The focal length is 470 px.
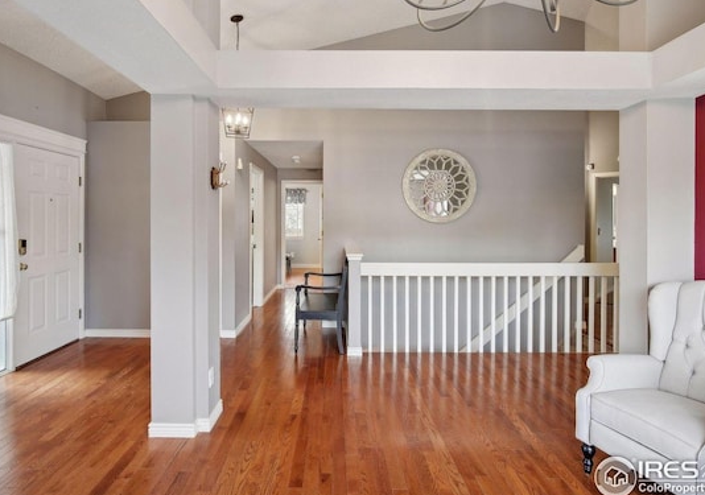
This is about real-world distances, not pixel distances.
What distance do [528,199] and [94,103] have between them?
196 inches

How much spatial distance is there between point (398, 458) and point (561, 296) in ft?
12.3

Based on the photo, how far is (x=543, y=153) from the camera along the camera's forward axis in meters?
5.39

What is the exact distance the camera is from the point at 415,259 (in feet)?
17.8

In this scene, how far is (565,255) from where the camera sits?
17.9 feet

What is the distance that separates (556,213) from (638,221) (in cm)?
260

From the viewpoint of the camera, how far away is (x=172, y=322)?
2713 millimetres

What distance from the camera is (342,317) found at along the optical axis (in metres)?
4.57

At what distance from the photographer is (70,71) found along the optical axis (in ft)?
14.4

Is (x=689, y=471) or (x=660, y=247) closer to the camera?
(x=689, y=471)

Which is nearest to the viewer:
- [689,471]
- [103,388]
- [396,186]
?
[689,471]

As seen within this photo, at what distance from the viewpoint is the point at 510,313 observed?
5.07 meters

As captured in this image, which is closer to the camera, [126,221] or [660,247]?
[660,247]

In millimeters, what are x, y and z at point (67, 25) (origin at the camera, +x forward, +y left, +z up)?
(1781, 1121, 873)

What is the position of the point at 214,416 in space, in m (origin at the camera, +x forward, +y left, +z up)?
(2.93, 0.87, -1.07)

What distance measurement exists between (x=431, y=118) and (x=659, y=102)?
2784mm

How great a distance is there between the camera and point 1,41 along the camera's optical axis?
360cm

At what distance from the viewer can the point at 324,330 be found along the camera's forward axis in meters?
5.56

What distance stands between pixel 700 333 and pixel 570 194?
3.23 meters

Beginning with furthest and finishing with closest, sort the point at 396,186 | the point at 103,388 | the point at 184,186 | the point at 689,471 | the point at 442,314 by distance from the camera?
the point at 396,186
the point at 442,314
the point at 103,388
the point at 184,186
the point at 689,471

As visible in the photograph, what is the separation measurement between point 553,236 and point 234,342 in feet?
12.4

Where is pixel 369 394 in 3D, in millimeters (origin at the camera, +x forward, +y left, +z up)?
(3475, -119, -1084)

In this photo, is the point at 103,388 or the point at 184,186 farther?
the point at 103,388
